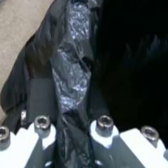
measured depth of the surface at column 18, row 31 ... 0.614 m
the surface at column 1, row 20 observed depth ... 0.622 m
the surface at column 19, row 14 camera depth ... 0.648 m
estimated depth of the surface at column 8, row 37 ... 0.596 m
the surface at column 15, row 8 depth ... 0.656 m
